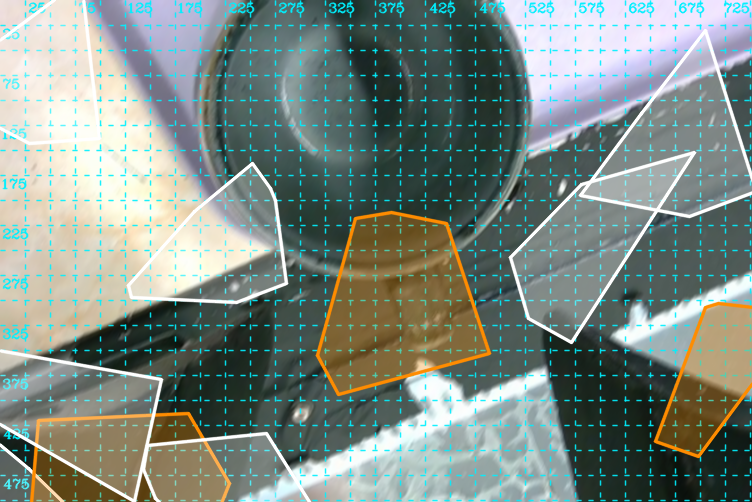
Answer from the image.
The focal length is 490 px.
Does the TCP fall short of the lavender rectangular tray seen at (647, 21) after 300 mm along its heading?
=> Nope.
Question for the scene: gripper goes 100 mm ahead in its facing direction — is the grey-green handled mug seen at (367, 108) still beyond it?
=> Nope.
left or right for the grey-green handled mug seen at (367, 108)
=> left
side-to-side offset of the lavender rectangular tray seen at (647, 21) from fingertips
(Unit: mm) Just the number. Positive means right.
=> 99
